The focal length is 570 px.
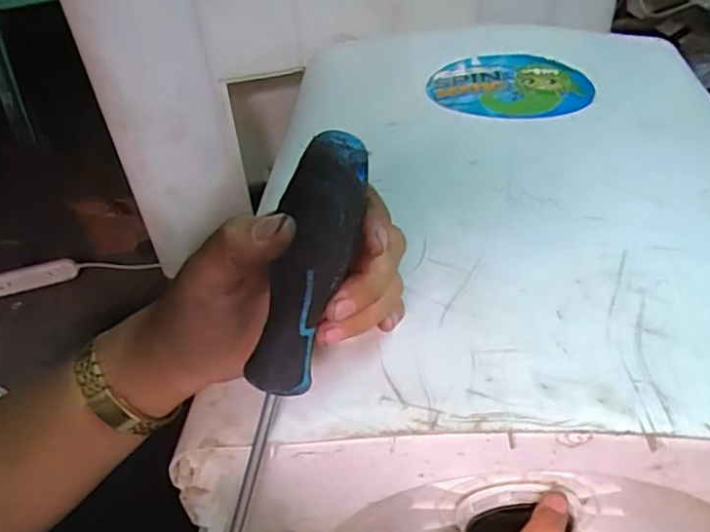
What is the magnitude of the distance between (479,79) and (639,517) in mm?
364

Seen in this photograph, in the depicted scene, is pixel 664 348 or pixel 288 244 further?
pixel 664 348

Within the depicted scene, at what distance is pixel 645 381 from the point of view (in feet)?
0.835

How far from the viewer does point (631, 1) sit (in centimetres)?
101.5

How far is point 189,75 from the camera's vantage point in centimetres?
70.4

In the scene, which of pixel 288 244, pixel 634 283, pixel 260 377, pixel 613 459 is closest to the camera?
pixel 288 244

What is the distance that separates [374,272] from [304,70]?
53.9cm

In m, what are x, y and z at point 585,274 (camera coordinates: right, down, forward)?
(0.126, 0.005, 0.306)

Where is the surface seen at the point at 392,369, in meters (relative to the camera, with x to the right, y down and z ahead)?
(0.018, 0.050, 0.275)

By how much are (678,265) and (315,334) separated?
21.1cm

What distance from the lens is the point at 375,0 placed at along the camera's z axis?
66.9 cm

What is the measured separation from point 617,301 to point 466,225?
0.329 ft

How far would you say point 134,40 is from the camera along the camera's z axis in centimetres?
66.6

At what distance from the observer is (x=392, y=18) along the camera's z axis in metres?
0.708

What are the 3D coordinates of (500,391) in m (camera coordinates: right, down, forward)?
(0.066, 0.057, 0.256)

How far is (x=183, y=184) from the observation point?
740 millimetres

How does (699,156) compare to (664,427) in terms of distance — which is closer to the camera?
(664,427)

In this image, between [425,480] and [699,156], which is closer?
[425,480]

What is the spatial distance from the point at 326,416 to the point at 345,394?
0.046 feet

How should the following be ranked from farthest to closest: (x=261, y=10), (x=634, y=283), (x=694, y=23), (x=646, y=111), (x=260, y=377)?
(x=694, y=23) > (x=261, y=10) > (x=646, y=111) > (x=634, y=283) > (x=260, y=377)

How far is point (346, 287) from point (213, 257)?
0.177 feet

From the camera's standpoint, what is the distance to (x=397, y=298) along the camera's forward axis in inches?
10.72

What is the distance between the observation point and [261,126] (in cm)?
80.9
